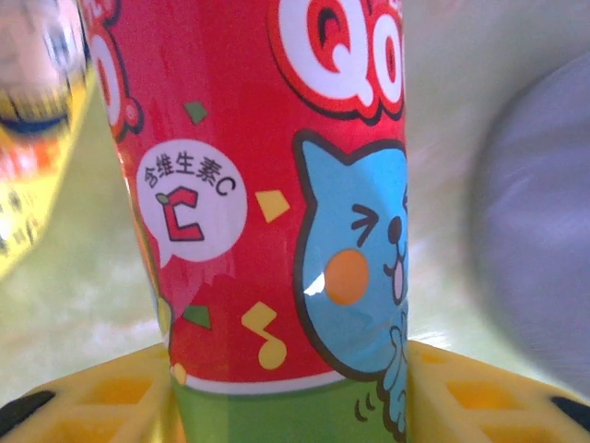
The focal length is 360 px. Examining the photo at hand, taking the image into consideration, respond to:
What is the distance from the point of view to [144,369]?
0.069m

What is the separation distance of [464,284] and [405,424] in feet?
0.550

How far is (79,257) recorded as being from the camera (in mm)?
179

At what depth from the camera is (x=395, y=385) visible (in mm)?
65

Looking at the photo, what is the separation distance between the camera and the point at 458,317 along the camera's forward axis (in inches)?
8.43

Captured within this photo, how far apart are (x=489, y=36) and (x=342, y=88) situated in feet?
0.706

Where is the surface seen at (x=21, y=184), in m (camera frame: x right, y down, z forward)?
(-0.088, -0.012, 0.115)

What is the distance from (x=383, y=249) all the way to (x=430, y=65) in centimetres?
18.7

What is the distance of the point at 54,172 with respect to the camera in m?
0.124

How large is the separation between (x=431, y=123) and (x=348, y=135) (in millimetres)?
175

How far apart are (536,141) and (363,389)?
22.6 centimetres

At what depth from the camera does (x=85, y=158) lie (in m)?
0.179

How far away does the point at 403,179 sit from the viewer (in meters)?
0.066

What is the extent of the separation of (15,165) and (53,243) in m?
0.078

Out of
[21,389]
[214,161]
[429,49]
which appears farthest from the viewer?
[429,49]

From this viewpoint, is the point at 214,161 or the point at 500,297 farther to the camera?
the point at 500,297

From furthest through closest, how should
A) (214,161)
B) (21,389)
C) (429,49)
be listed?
(429,49) → (21,389) → (214,161)

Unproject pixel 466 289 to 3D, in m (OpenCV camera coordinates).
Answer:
(0.103, 0.041, 0.215)

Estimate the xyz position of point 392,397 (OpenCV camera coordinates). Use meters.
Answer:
(0.017, 0.031, 0.064)

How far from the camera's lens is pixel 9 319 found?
174mm

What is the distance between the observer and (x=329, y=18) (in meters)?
0.052
